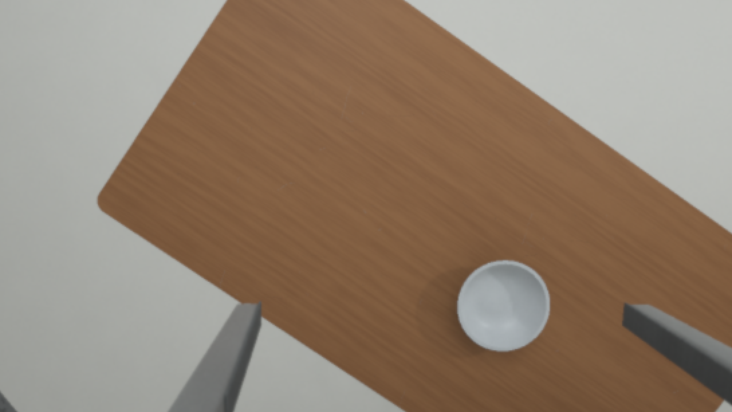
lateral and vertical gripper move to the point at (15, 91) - 0.307 m left; 0.075 m up.
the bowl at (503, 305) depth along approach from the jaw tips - 0.214 m.
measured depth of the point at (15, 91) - 0.323 m.
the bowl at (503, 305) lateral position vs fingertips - 0.123 m right.
